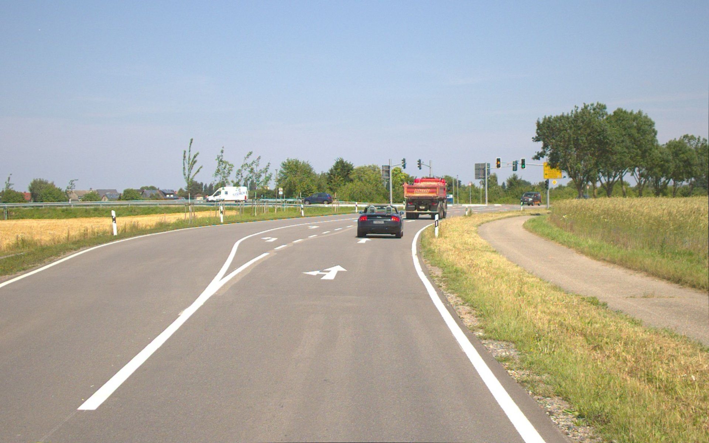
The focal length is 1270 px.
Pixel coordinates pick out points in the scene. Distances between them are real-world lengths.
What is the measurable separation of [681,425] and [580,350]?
4284mm

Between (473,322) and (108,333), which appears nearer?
(108,333)

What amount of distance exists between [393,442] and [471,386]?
97.3 inches

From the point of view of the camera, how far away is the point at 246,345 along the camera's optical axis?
505 inches

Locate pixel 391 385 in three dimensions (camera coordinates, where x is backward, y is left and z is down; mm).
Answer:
(-10316, -321, 1367)

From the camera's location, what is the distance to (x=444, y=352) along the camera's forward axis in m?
12.5

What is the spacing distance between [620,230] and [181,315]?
103 ft

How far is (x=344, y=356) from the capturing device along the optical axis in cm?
1218

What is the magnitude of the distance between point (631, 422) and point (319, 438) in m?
2.09

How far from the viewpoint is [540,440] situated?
26.3 ft

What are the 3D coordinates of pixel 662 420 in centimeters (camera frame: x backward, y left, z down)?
(-848, -208, 135)

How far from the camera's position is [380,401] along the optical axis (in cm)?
939

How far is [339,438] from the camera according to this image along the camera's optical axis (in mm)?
7945

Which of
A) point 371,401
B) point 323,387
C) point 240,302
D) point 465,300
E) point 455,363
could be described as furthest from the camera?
point 465,300

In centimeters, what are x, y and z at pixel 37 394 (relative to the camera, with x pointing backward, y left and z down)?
(-955, 238, 133)

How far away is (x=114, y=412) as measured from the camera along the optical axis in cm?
886

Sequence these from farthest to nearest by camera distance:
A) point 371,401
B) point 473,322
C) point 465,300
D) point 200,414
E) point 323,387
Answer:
1. point 465,300
2. point 473,322
3. point 323,387
4. point 371,401
5. point 200,414

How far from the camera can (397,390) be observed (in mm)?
9914

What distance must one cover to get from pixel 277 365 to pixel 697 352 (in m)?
4.47

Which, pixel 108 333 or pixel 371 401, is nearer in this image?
pixel 371 401

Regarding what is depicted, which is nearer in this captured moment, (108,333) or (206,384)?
(206,384)

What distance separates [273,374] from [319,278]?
1299 cm

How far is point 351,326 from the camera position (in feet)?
48.9
